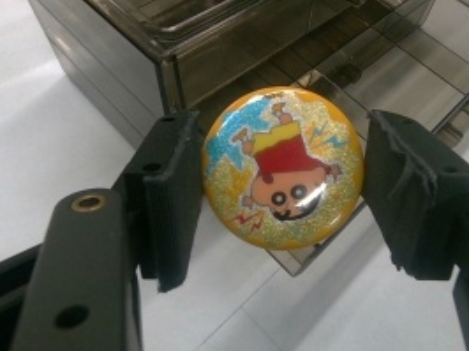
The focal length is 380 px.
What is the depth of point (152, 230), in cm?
7.9
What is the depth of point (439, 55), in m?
0.281
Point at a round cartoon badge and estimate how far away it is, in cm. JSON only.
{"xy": [281, 149], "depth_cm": 9.4}
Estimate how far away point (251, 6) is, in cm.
14.1
